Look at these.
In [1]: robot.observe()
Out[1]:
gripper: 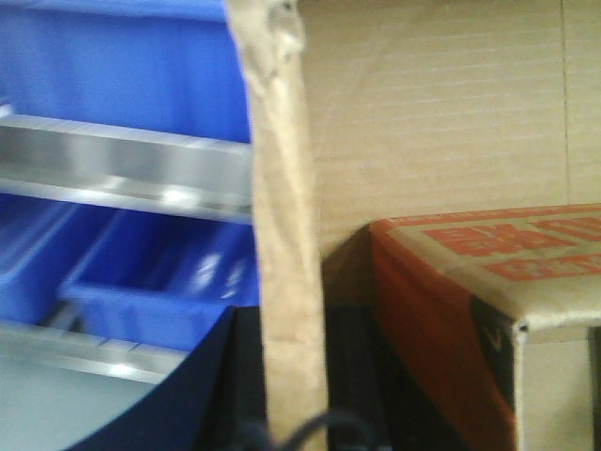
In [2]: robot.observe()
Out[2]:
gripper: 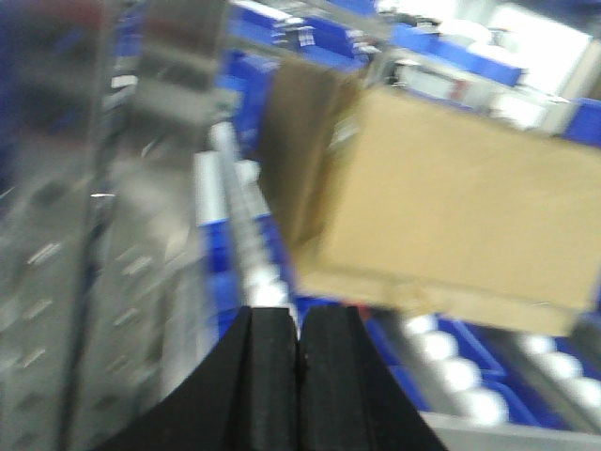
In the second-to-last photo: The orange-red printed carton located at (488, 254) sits 152 mm from the camera.
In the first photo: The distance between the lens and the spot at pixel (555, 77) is 254 mm.
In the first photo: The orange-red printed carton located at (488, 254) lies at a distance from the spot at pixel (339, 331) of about 81 mm.
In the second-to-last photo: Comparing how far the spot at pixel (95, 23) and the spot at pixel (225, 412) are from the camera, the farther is the spot at pixel (95, 23).
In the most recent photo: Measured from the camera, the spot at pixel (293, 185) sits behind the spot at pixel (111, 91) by 205 mm.
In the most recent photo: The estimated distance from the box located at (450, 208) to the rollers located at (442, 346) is 117 mm.
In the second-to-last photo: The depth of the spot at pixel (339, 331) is 94 mm.
